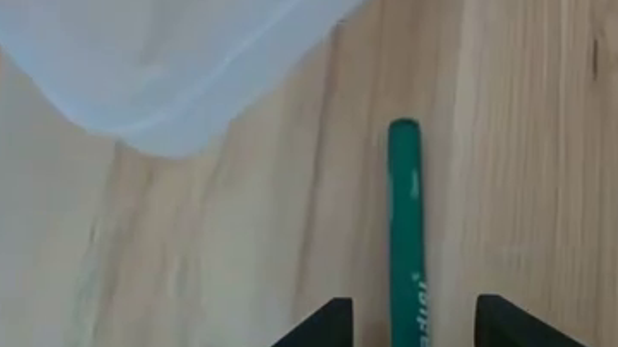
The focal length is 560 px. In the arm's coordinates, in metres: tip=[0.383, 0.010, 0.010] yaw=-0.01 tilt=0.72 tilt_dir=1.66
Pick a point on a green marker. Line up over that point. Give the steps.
Green marker: at (407, 301)
Going straight down, the gripper lands at: (418, 336)
Gap right in the image ≈ -0.002 m
Gap up in the image ≈ 0.008 m
Image right, in the arm's axes = (cos(yaw), sin(yaw)) = (cos(-0.01), sin(-0.01)) = (1.000, -0.010)
Image up, in the arm's axes = (-sin(yaw), cos(yaw)) = (0.010, 1.000)
Move = gap right × image right + gap up × image up = -0.002 × (1.000, -0.010) + 0.008 × (0.010, 1.000) = (-0.002, 0.008) m
Goal = tip + move = (0.383, 0.010) + (-0.002, 0.008) = (0.381, 0.018) m
Length of the move = √((-0.002)² + 0.008²) = 0.008 m
Lined up before the move (within 0.02 m)? 0.008 < 0.02, so yes
